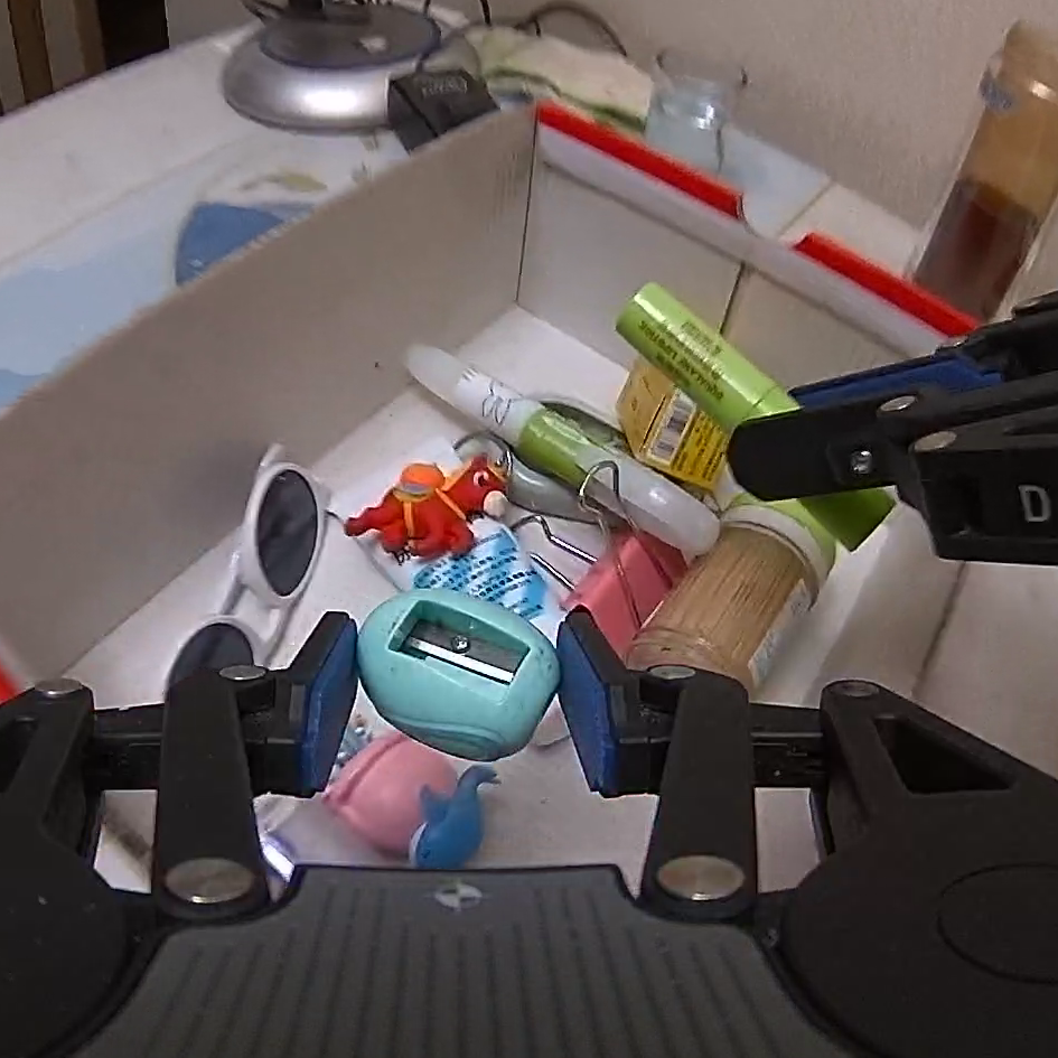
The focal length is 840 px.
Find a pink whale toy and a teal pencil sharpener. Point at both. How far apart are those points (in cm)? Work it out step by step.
Pink whale toy: pixel (398, 788), depth: about 21.6 cm
Teal pencil sharpener: pixel (460, 676), depth: about 13.1 cm
Offset in the image plane: about 6.1 cm
Depth offset = 21.6 - 13.1 = 8.5 cm
Distance = sqrt(offset in the image plane^2 + depth offset^2) = sqrt(6.1^2 + 8.5^2) = 10.5 cm
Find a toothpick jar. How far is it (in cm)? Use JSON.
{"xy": [722, 606], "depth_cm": 24.9}
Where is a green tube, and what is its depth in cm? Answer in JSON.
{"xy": [713, 370], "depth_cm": 18.3}
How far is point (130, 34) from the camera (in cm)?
232.5
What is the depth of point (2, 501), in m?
0.204
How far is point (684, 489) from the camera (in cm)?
28.1
